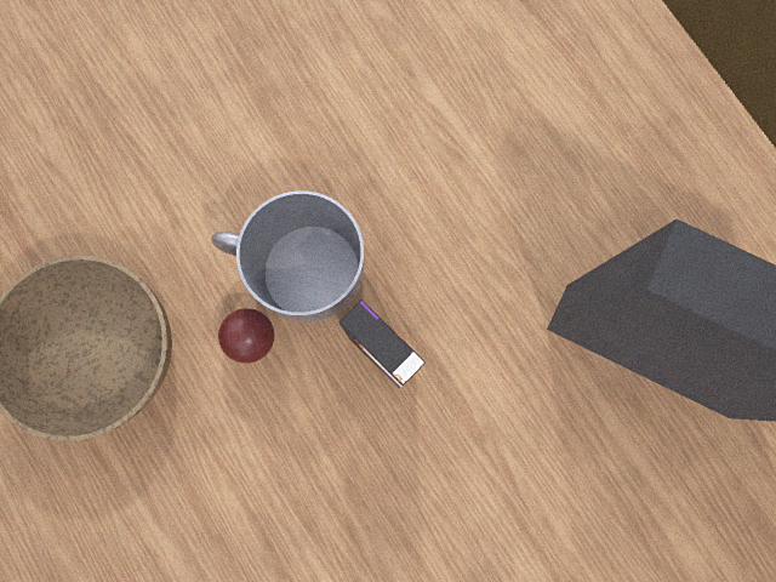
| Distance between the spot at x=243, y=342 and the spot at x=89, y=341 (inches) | 5.3 in |
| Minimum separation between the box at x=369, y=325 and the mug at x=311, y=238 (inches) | 0.6 in |
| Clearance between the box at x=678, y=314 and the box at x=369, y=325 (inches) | 4.4 in |
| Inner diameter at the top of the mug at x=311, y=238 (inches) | 3.4 in |
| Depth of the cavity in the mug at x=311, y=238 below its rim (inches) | 3.0 in |
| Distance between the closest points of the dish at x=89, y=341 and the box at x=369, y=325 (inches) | 5.2 in |
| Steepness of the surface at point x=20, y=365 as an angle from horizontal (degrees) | 69° |
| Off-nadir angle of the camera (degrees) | 9° |
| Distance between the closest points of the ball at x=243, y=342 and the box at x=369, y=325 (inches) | 2.3 in |
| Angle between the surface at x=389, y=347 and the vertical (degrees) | 90° |
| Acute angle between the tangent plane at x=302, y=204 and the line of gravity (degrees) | 2° |
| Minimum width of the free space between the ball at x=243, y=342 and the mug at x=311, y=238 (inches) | 0.3 in |
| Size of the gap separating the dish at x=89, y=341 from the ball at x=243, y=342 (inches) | 1.4 in |
